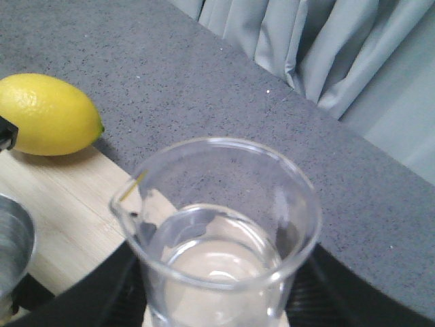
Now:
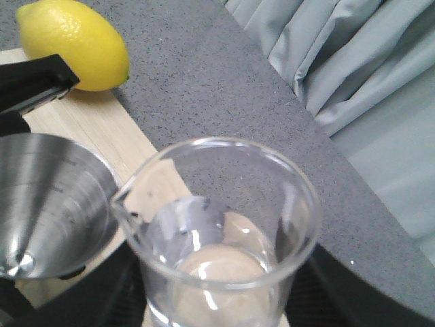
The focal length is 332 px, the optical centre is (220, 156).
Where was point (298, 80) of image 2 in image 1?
[289, 72]
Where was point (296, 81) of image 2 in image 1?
[287, 73]
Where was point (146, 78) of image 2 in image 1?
[130, 120]
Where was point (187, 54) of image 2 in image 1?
[168, 82]
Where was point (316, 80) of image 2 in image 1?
[308, 67]
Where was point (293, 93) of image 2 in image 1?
[288, 87]
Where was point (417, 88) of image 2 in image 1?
[415, 45]
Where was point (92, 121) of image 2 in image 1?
[78, 182]
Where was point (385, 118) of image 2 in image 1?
[391, 85]
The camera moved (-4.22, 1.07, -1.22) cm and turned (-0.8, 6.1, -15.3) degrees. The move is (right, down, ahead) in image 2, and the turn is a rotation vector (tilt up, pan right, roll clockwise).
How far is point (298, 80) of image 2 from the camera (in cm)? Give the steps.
In image 1: (289, 72)
Lens distortion: small
With the camera's turn undone = (289, 72) rotated by (0.8, -6.1, 15.3) degrees = (273, 85)
Disparity in x = 273 - 298 = -25 px
Pixels from centre = 273 - 220 = 53 px
Depth = (focal length * move right - pixels from centre * move ahead) / disparity = (332 * (-4.22) - 53 * (-1.22)) / (-25) = (-1401.04 - (-64.66)) / (-25) = -1336.38 / (-25) = 53.5 cm
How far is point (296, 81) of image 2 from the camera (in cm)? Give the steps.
In image 1: (287, 73)
Lens distortion: small
With the camera's turn undone = (287, 73) rotated by (0.8, -6.1, 15.3) degrees = (271, 85)
Disparity in x = 271 - 296 = -25 px
Pixels from centre = 271 - 220 = 51 px
Depth = (focal length * move right - pixels from centre * move ahead) / disparity = (332 * (-4.22) - 51 * (-1.22)) / (-25) = (-1401.04 - (-62.22)) / (-25) = -1338.82 / (-25) = 53.6 cm
